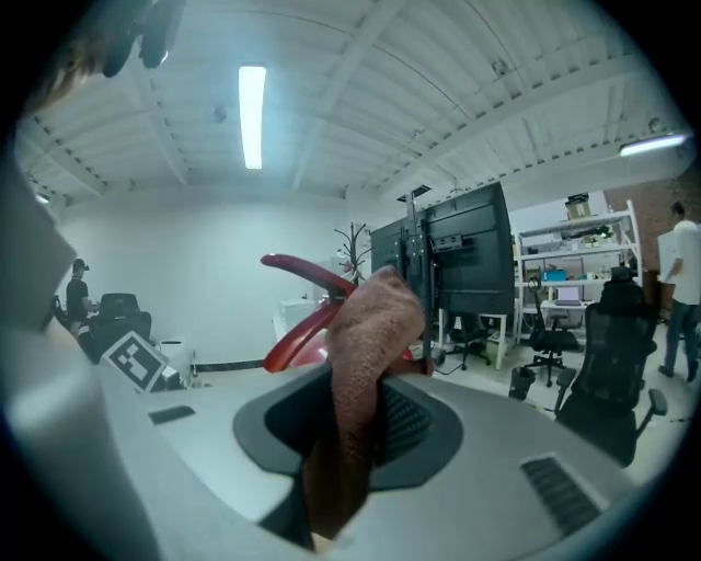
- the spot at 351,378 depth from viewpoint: 0.077 m
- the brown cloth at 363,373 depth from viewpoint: 0.076 m
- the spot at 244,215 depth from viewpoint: 2.089 m
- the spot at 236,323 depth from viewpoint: 1.996 m
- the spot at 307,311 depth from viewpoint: 1.539 m
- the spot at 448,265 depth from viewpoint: 0.918 m
